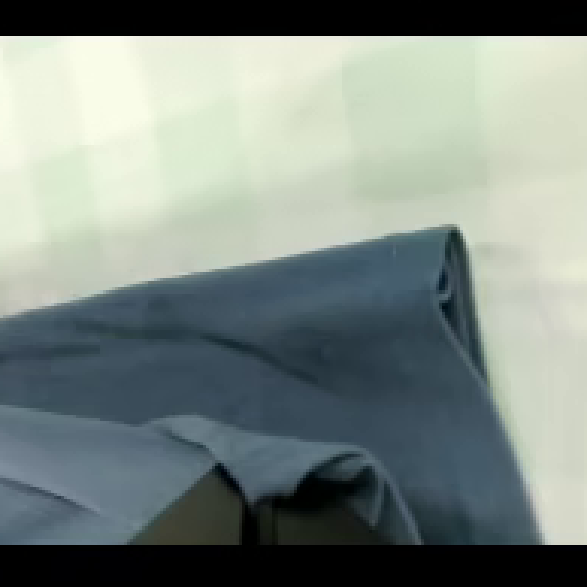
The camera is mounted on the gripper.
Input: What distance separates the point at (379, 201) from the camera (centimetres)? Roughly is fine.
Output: About 20 cm
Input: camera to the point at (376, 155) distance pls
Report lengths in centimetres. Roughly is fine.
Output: About 20 cm
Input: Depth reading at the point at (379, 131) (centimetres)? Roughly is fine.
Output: About 20 cm
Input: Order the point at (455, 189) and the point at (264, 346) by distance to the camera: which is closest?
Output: The point at (455, 189)
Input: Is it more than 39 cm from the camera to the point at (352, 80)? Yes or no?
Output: No
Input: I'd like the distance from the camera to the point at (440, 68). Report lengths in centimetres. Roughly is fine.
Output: About 18 cm
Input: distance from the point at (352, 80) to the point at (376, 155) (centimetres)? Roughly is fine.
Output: About 2 cm
